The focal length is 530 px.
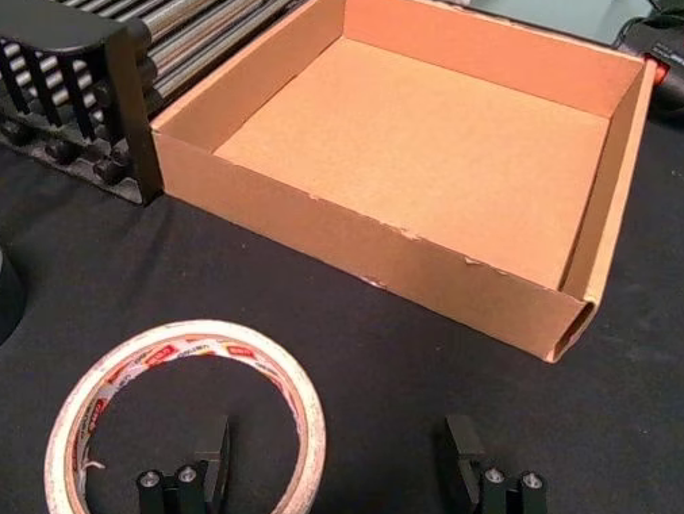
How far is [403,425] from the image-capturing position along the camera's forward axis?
0.193m

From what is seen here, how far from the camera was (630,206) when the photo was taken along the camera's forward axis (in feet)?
0.933

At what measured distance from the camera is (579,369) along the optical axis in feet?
0.706

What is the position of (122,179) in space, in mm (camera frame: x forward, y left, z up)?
(263, 110, 39)

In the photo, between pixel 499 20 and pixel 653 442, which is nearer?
pixel 653 442

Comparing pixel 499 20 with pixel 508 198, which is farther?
pixel 499 20

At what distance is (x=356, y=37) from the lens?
1.258ft

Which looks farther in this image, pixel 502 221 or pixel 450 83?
pixel 450 83

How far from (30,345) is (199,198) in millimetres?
98

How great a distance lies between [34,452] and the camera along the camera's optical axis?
6.90 inches

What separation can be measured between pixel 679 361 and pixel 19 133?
1.082 ft

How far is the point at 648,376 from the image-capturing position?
0.215 meters

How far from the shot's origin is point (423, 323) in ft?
0.735

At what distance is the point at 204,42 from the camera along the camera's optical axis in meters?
0.265

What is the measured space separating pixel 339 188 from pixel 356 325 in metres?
0.085

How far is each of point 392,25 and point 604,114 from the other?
149mm

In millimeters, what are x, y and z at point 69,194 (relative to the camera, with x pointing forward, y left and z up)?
(260, 136, 32)
